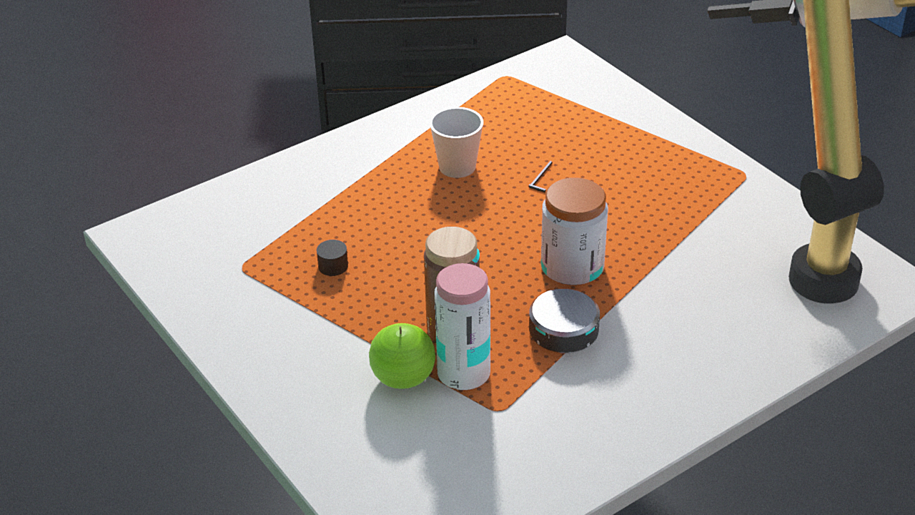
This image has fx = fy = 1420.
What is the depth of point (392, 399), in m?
1.65
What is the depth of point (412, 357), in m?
1.61
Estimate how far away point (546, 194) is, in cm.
174.8
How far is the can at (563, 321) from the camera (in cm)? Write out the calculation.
Real span ≈ 8.3 cm
Edges: (529, 321), (599, 321)
Apparent span = 599 − 529 = 70 px
Depth = focal length × real span / apparent span = 1420 × 8.3 / 70 = 168.4 cm
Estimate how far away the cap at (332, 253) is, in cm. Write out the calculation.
Real span ≈ 4.6 cm
Edges: (332, 239), (332, 275)
Apparent span = 275 − 239 = 36 px
Depth = focal length × real span / apparent span = 1420 × 4.6 / 36 = 181.4 cm
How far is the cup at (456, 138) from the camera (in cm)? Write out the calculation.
Real span ≈ 9.8 cm
Edges: (456, 107), (456, 177)
Apparent span = 177 − 107 = 70 px
Depth = focal length × real span / apparent span = 1420 × 9.8 / 70 = 198.8 cm
